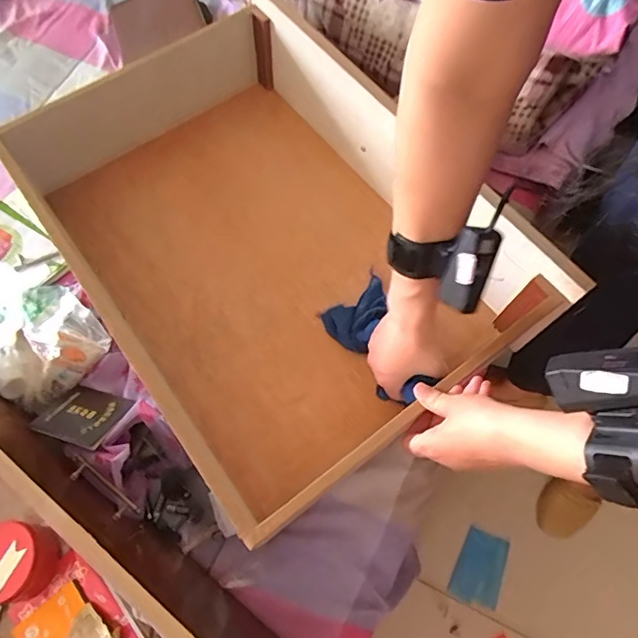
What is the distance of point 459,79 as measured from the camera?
325mm

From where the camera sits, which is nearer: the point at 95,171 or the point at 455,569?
the point at 95,171

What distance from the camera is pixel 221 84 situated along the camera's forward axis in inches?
30.31

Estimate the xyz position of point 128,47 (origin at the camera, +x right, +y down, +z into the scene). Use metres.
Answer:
(-0.350, -0.496, 0.896)

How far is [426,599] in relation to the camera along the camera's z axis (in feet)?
3.137

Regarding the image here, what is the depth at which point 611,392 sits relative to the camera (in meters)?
0.296

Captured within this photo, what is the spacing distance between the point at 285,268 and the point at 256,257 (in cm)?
4.2

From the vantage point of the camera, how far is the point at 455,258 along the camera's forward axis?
16.25 inches

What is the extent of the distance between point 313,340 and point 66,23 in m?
0.880

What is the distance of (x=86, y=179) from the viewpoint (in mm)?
719

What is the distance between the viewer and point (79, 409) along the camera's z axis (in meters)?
0.557

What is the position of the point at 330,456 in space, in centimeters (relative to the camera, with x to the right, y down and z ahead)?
(1.3, 15.7, 57.2)

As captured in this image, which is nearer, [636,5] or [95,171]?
[636,5]

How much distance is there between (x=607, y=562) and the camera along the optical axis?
97.0cm

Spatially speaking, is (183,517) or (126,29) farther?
(126,29)

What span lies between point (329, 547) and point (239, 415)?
175 millimetres

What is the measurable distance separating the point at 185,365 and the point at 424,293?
30.9 centimetres

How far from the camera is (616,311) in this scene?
0.786 m

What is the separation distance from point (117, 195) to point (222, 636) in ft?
1.917

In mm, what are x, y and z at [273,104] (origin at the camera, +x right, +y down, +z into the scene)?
(-74, -343, 794)

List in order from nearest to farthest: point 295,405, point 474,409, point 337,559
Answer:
point 474,409 → point 337,559 → point 295,405

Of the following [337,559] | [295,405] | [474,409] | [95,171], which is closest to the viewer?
[474,409]

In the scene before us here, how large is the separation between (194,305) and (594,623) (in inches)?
36.84
